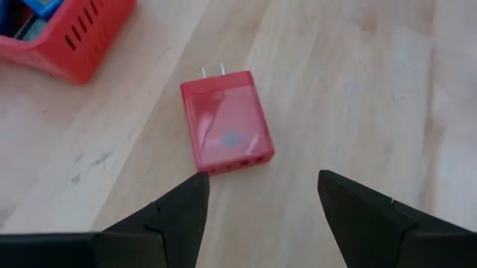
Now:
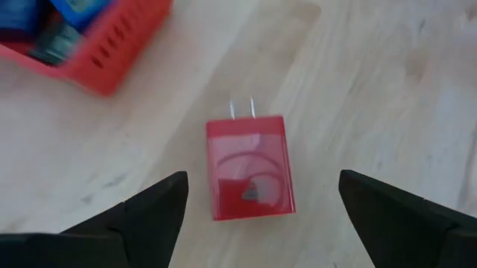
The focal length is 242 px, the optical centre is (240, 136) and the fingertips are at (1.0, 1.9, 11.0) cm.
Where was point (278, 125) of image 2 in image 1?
[247, 78]
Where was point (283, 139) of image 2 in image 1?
[253, 89]
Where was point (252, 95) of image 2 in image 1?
[222, 62]
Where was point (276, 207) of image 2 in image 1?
[256, 149]
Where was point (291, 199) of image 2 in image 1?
[268, 141]
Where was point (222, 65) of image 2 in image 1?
[191, 42]
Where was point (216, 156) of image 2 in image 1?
[193, 111]
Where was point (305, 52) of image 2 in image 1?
[267, 21]
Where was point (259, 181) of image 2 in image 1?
[236, 128]
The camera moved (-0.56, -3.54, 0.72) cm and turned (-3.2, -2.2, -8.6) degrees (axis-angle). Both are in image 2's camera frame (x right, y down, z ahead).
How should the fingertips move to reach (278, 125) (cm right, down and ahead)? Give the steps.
Match in image 1: (247, 78)
Lens distortion: small
Without the rotation = (247, 78) rotated by (3.2, 2.2, 8.6) degrees = (266, 66)
Disparity in y = 66 - 125 = -59 px
Pixels from centre = 66 - 136 = -70 px
Depth = (focal length * move down - pixels from centre * move ahead) / disparity = (242 * (-3.54) - (-70) * 0.72) / (-59) = (-856.68 - (-50.4)) / (-59) = -806.28 / (-59) = 13.7 cm
Right of the camera = (x - centre x) * depth / focal length = (278 - 240) * 13.7 / 242 = 2.2 cm
Down from the camera = (y - centre y) * depth / focal length = (125 - 136) * 13.7 / 242 = -0.6 cm
Offset = (right, down, depth) - fingertips = (2.2, -0.6, 13.7) - (1.0, 1.9, 11.0) = (1.2, -2.5, 2.7) cm
Between the fingers? no
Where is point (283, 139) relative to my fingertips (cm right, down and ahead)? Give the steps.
Match in image 1: (253, 89)
Lens distortion: small
Without the rotation = (253, 89) rotated by (3.2, 2.2, 8.6) degrees = (271, 78)
Disparity in y = 78 - 139 = -61 px
Pixels from centre = 78 - 136 = -58 px
Depth = (focal length * move down - pixels from centre * move ahead) / disparity = (242 * (-3.54) - (-58) * 0.72) / (-61) = (-856.68 - (-41.76)) / (-61) = -814.92 / (-61) = 13.4 cm
Right of the camera = (x - centre x) * depth / focal length = (283 - 240) * 13.4 / 242 = 2.4 cm
Down from the camera = (y - centre y) * depth / focal length = (139 - 136) * 13.4 / 242 = 0.2 cm
Offset = (right, down, depth) - fingertips = (2.4, 0.2, 13.4) - (1.0, 1.9, 11.0) = (1.4, -1.7, 2.4) cm
Between the fingers? no
